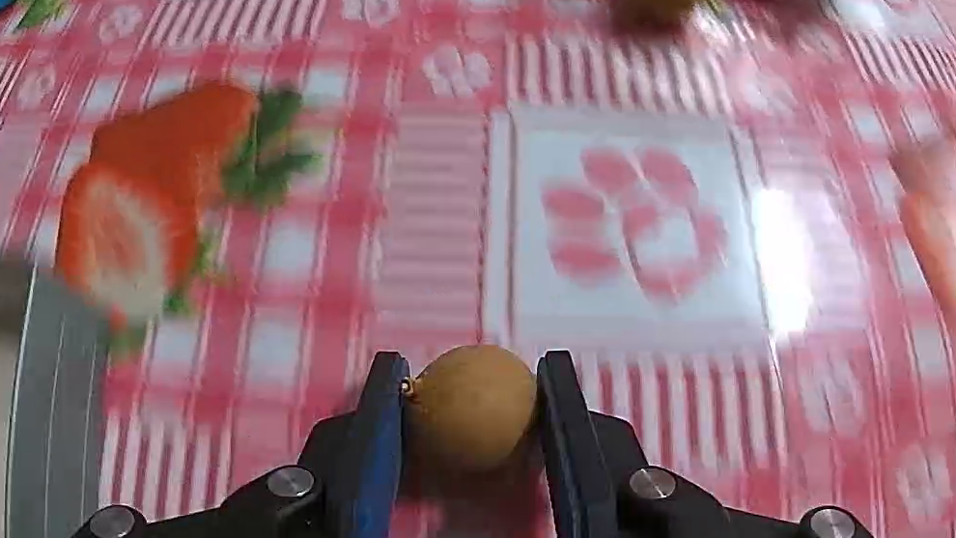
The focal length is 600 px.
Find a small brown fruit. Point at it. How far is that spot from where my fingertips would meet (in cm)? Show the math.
Where the fingertips would meet: at (472, 372), depth ≈ 13.1 cm
Small brown fruit: at (469, 404), depth ≈ 10.4 cm
Forward = object depth − fingertip depth = 10.4 − 13.1 = -2.7 cm
Right of the fingertips ≈ 0.0 cm
Down from the fingertips ≈ -0.1 cm
Straight-line distance = √(forward² + right² + down²) = √((-2.7)² + 0.0² + (-0.1)²) = 2.7 cm
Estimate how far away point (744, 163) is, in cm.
15.5
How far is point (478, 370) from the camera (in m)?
0.109
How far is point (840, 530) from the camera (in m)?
0.061
